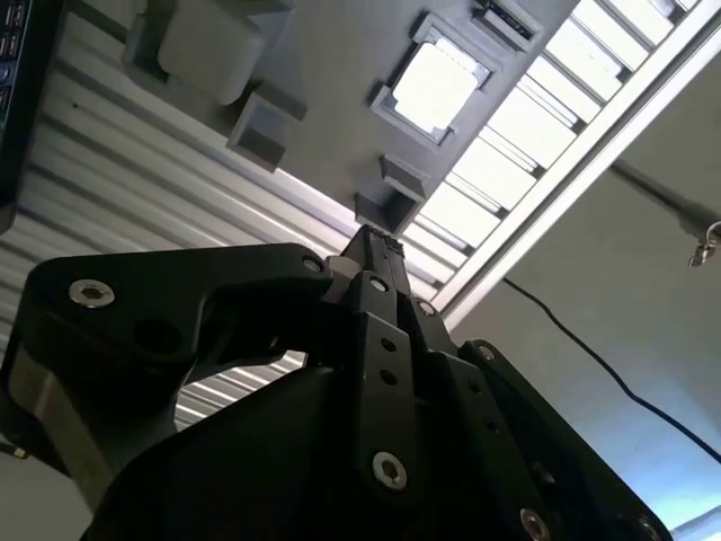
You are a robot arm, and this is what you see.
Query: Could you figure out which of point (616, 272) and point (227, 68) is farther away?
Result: My answer is point (616, 272).
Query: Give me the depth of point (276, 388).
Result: Approximately 79 mm.
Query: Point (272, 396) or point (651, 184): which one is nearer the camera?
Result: Point (272, 396) is nearer the lens.
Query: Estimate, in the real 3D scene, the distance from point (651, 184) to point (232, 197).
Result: It comes to 502 mm.
